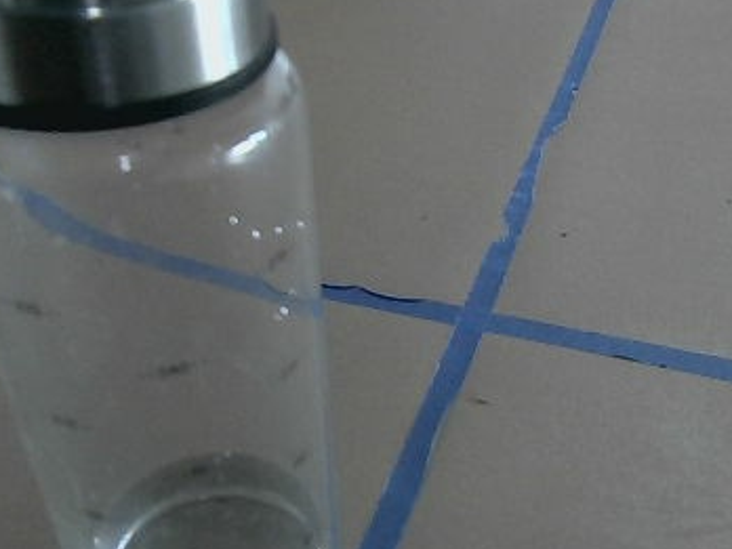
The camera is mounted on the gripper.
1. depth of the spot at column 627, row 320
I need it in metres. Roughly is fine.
~0.33 metres
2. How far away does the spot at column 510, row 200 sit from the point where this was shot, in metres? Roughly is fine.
~0.39 metres
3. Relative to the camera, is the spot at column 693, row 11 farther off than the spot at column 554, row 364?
yes
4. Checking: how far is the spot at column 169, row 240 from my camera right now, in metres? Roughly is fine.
~0.15 metres
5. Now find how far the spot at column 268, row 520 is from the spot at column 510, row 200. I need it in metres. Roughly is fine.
~0.22 metres
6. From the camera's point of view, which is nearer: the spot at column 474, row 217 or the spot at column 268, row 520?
the spot at column 268, row 520
